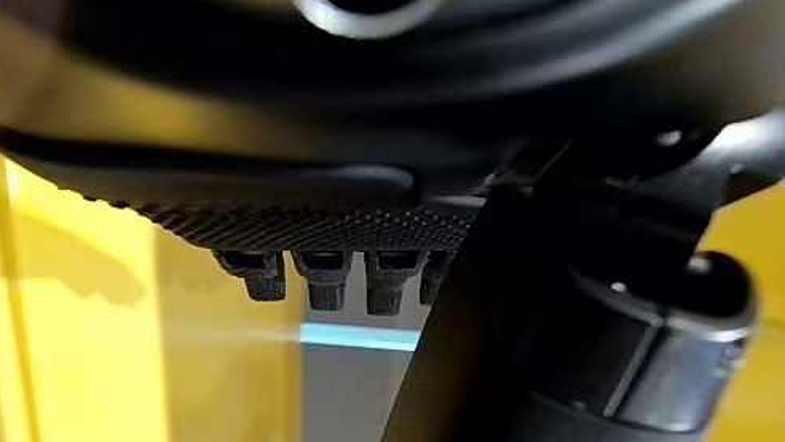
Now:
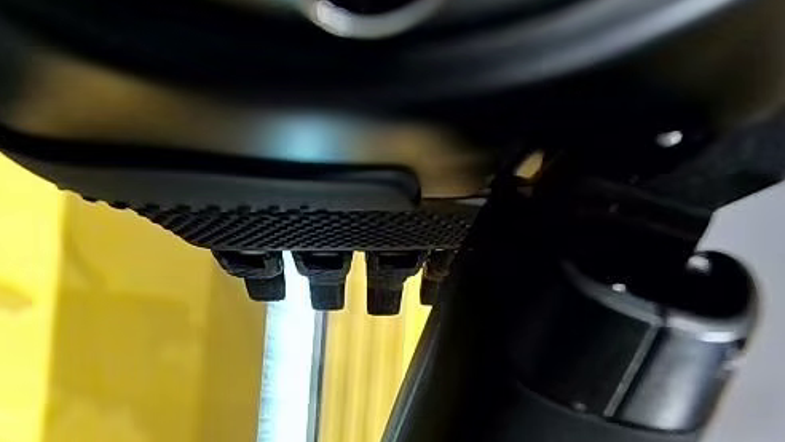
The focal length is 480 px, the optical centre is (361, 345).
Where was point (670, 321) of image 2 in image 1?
on the gripper
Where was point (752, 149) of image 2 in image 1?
on the gripper
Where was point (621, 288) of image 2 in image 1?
on the gripper
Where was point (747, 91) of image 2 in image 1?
on the gripper
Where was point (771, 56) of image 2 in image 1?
on the gripper
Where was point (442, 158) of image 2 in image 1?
on the gripper
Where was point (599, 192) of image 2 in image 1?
on the gripper
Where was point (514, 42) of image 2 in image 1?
on the gripper
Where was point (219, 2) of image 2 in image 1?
on the gripper
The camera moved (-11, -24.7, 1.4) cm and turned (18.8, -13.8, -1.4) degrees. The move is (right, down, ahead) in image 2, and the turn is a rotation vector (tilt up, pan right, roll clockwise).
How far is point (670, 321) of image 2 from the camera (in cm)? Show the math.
Match in image 1: it moves with the camera, so can't triangulate
Estimated depth: about 4.8 cm
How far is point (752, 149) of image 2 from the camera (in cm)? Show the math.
Match in image 1: it moves with the camera, so can't triangulate
Estimated depth: about 5.0 cm
